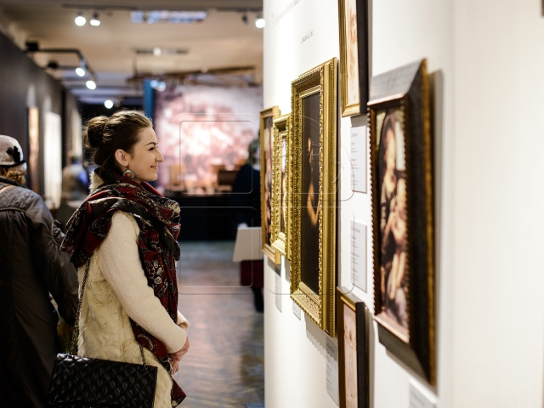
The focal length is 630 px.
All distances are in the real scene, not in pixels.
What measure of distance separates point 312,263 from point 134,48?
7.46 metres

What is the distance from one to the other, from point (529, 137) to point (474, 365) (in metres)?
0.48

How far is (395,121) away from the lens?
1.45m

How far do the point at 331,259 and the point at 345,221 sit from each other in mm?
177

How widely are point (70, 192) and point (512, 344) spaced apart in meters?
3.57

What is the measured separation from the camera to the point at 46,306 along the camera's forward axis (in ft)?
11.6

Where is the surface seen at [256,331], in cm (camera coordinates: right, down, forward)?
(-16, 127, 627)

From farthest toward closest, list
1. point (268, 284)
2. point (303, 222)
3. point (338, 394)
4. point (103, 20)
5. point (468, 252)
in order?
point (103, 20) > point (268, 284) > point (303, 222) > point (338, 394) > point (468, 252)

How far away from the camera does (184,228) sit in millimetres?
2784

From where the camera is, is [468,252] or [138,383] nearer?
[468,252]

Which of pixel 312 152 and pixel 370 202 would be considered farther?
pixel 312 152

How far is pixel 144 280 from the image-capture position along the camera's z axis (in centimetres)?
215

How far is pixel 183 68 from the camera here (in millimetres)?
8095

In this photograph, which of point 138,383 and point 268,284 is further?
point 268,284

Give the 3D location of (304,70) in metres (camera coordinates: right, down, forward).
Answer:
(0.13, -0.55, 2.59)

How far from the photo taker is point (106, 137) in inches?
91.0

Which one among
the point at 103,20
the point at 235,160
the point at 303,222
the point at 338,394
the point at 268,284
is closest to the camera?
the point at 338,394

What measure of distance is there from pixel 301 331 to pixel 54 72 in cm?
666

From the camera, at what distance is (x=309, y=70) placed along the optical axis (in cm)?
235

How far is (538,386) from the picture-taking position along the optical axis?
1360 mm

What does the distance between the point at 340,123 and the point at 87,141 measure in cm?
97

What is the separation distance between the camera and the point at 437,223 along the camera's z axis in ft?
4.27

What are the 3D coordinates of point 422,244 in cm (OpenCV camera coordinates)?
(32, 8, 133)
